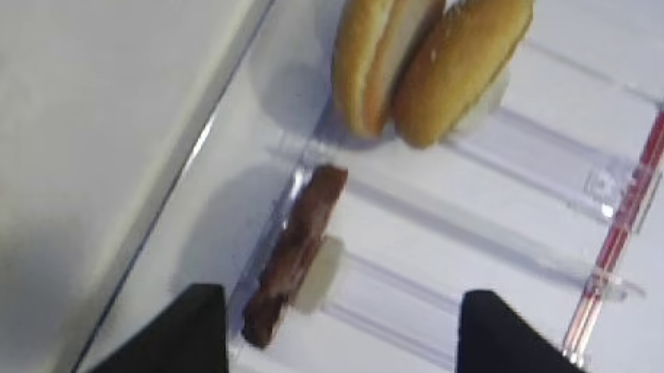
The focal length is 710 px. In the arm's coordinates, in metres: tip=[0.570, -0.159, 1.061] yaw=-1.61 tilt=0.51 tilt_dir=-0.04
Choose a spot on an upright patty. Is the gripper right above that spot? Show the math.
Upright patty: at (297, 251)
Where the gripper would land: (347, 289)
Gap right in the image ≈ -0.020 m
Gap up in the image ≈ 0.016 m
Image right, in the arm's axes = (cos(yaw), sin(yaw)) = (cos(-1.61), sin(-1.61)) = (-0.039, -0.999)
Image up, in the arm's axes = (-sin(yaw), cos(yaw)) = (0.999, -0.039)
Move = gap right * image right + gap up * image up = -0.020 * (-0.039, -0.999) + 0.016 * (0.999, -0.039) = (0.017, 0.019) m
Target = tip + move = (0.570, -0.159) + (0.017, 0.019) = (0.587, -0.140) m
Distance to move = sqrt(0.017^2 + 0.019^2) = 0.025 m
Lined up (within 0.02 m)? 0.025 >= 0.02, so no
